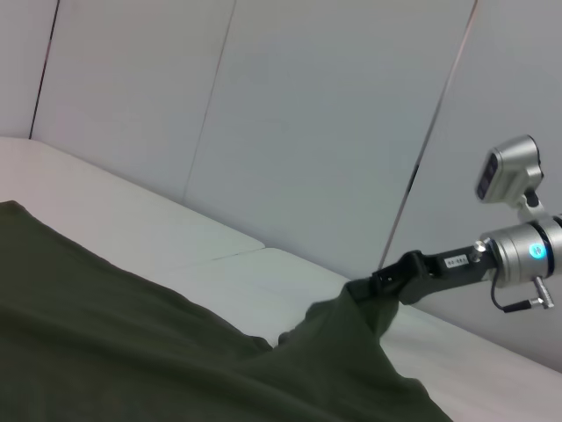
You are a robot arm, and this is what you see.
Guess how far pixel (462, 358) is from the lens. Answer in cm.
Around 67.4 centimetres
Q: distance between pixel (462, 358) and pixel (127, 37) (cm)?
Around 81.4 centimetres
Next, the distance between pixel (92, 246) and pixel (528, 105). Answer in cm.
Around 61.1 centimetres
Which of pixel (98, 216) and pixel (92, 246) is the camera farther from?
Pixel (98, 216)
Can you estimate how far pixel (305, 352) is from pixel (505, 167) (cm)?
Around 28.7 centimetres
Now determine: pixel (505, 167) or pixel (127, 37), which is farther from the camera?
Pixel (127, 37)
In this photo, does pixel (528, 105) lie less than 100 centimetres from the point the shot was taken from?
Yes
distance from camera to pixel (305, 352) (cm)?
Around 50.3 centimetres
